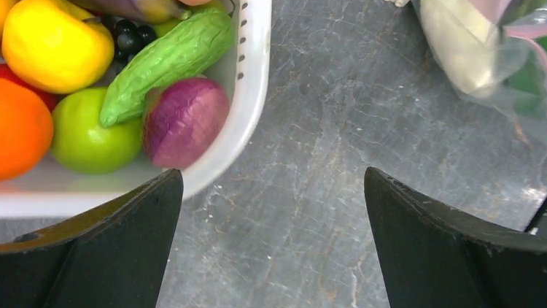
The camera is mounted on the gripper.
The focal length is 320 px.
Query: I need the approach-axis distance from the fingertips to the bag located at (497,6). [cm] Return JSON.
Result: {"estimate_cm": 18.0}
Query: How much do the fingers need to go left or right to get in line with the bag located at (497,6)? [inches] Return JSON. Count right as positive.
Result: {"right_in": 7.8}
